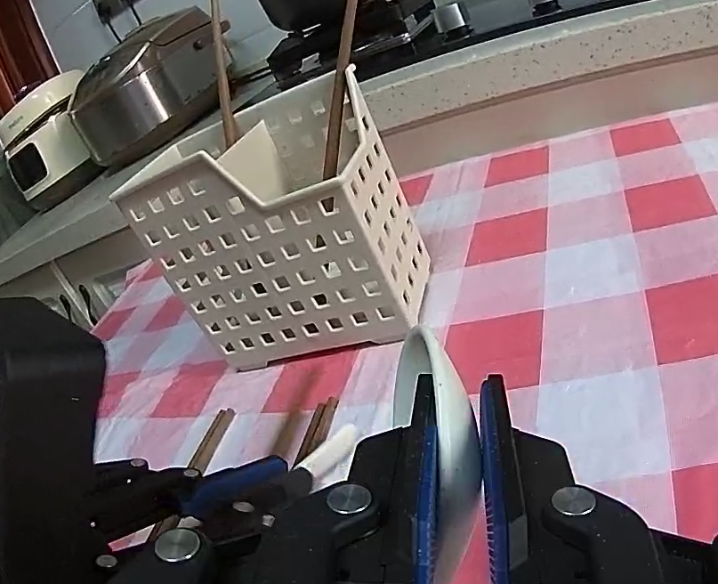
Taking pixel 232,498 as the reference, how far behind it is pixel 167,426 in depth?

approximately 14.8cm

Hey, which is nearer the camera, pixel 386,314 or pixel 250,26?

pixel 386,314

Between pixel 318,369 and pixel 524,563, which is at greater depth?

pixel 318,369

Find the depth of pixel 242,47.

approximately 112.3cm

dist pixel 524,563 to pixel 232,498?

approximately 17.3cm

